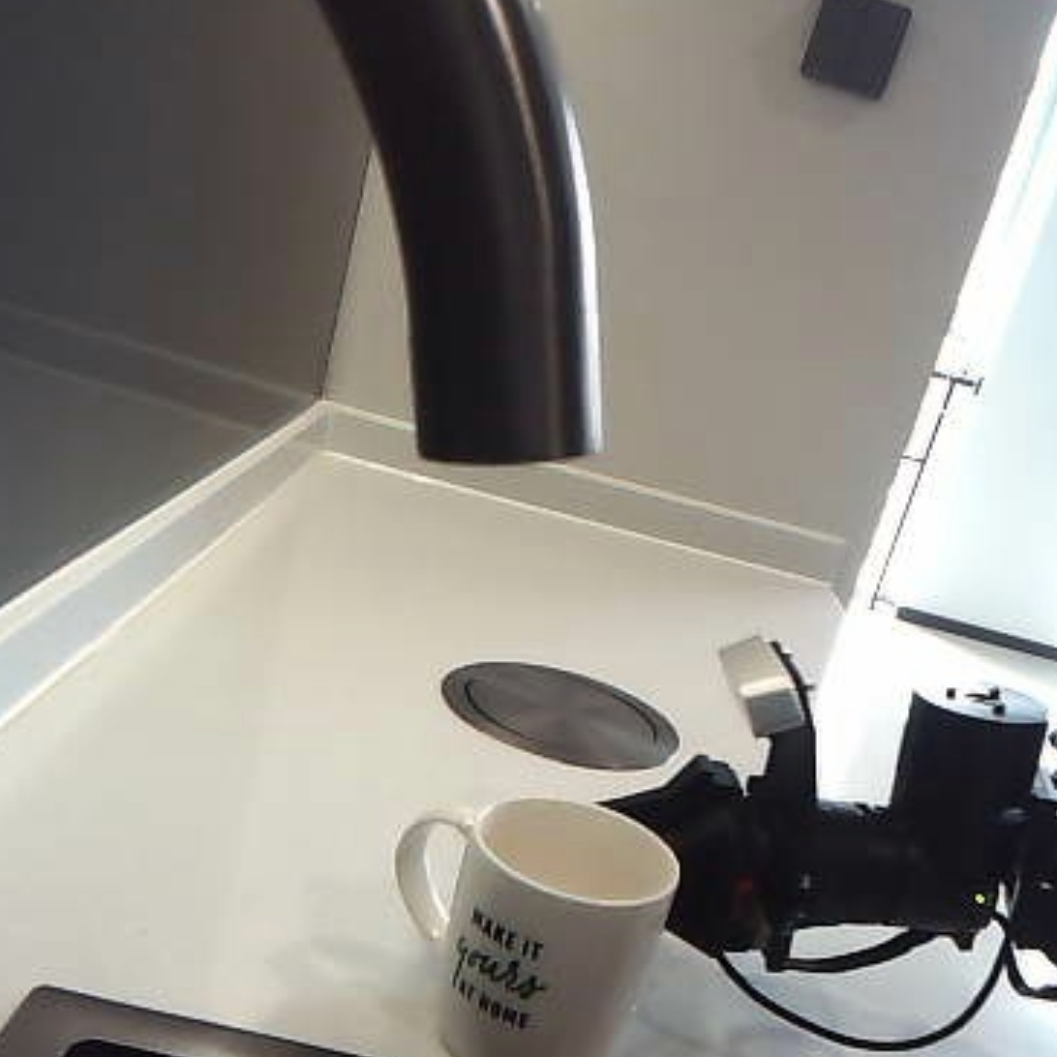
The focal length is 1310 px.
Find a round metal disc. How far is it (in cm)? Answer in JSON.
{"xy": [550, 712], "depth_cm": 89.9}
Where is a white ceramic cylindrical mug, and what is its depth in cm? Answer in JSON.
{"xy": [550, 921], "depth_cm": 49.8}
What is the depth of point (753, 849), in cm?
59.0
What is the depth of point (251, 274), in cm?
100.7
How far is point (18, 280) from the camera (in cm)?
61.6
